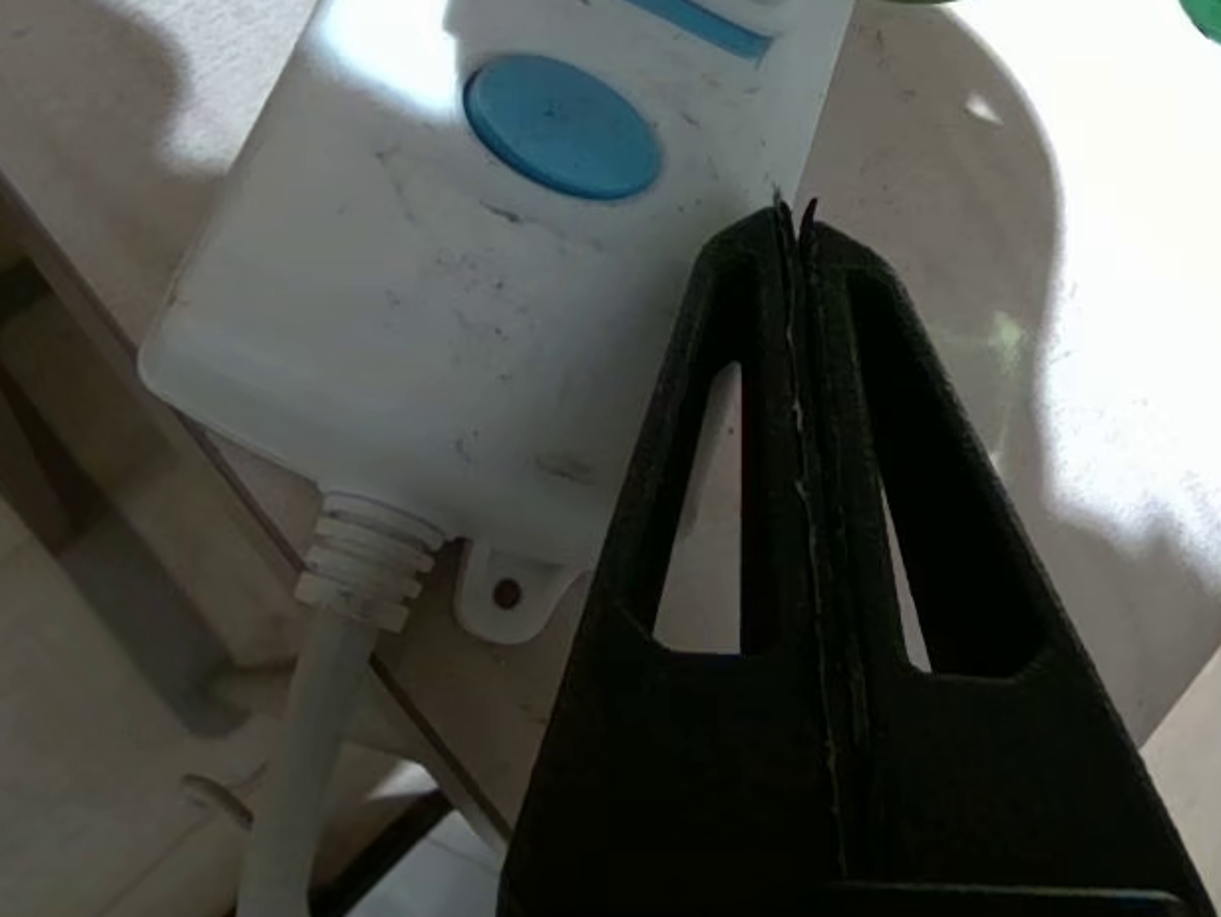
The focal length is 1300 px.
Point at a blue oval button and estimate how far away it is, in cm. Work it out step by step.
Location: (551, 118)
Edge pixels: (469, 80), (657, 174)
Apparent span = √((657 − 469)² + (174 − 80)²) = 210 px
True span ≈ 2.1 cm
Depth = focal length × true span / apparent span = 1300 × 2.1 / 210 = 13.0 cm
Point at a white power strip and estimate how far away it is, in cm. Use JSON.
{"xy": [408, 337], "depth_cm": 12.2}
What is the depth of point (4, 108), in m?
0.14
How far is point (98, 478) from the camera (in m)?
0.83
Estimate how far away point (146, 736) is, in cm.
80.5
